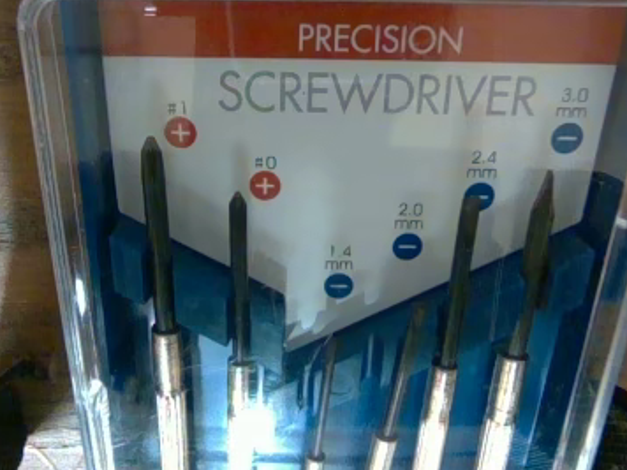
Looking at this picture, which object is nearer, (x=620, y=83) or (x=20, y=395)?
(x=620, y=83)

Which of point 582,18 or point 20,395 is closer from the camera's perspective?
point 582,18

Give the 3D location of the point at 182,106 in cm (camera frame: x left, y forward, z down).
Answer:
(1.6, 6.7, -1.5)

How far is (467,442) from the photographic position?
0.085 metres

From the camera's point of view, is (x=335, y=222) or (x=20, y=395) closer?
(x=335, y=222)

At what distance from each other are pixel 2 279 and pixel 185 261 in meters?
0.034

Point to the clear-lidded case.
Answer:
(363,256)

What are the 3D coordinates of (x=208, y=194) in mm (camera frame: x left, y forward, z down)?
(13, 71, -5)

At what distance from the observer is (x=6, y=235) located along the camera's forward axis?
83mm

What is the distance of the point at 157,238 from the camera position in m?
0.072

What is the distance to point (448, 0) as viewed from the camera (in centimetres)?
6.3

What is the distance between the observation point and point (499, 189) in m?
0.072

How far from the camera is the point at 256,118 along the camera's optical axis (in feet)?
0.221

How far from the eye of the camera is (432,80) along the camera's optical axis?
6.6 centimetres

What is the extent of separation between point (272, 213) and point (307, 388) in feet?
0.086

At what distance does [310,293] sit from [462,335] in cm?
2.1

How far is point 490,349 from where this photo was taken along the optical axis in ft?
0.259

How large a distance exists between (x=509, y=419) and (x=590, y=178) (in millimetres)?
36
